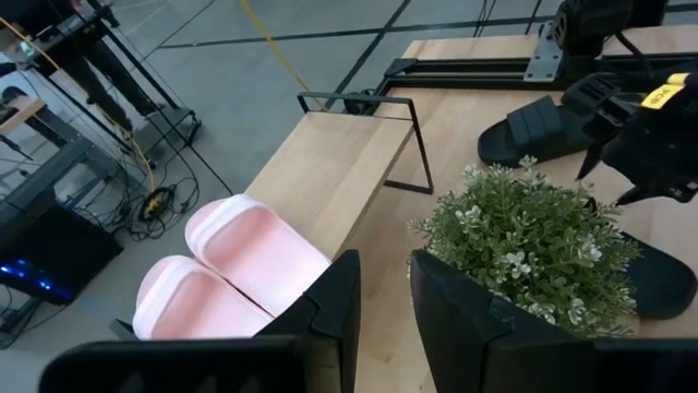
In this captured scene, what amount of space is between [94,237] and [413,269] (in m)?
2.628

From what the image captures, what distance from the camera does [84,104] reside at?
253.1cm

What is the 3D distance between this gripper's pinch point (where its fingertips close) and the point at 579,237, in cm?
22.0

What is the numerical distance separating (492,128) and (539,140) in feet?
0.304

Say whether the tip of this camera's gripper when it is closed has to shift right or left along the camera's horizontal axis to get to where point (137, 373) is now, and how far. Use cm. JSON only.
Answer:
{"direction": "left", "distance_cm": 3.2}

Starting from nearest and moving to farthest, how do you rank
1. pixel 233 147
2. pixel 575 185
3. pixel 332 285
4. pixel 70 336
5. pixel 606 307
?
pixel 332 285
pixel 606 307
pixel 575 185
pixel 70 336
pixel 233 147

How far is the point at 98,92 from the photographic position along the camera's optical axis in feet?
8.032

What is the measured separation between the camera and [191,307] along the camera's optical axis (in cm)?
35.7

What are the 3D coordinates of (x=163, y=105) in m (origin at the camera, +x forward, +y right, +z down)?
(3.080, -1.658, -0.832)

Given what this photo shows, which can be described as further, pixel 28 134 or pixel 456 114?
pixel 28 134

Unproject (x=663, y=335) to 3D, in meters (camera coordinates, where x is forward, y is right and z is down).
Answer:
(0.363, 0.324, 0.141)

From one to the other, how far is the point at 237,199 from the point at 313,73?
8.085 ft

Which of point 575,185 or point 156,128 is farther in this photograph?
point 156,128

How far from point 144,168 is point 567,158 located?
2.881 meters

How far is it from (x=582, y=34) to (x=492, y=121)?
180 millimetres

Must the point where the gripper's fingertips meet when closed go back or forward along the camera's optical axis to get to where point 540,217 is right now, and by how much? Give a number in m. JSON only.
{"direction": "forward", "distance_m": 0.170}

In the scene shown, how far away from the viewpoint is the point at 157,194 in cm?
245.0

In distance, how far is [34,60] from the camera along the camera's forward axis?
205.1cm

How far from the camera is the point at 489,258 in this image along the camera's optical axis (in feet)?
0.971

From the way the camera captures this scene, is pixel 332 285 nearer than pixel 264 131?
Yes

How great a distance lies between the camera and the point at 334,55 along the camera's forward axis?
8.994 feet

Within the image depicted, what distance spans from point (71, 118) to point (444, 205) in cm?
299.8

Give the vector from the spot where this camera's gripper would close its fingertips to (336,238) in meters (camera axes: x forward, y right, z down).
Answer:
(0.302, -0.028, 0.026)

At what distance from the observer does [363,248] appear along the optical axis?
1.853 feet

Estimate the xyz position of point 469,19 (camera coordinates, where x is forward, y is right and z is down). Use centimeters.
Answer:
(238.8, 80.2, -123.2)

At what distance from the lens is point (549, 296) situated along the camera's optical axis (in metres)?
0.267

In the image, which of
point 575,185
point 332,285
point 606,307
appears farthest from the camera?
point 575,185
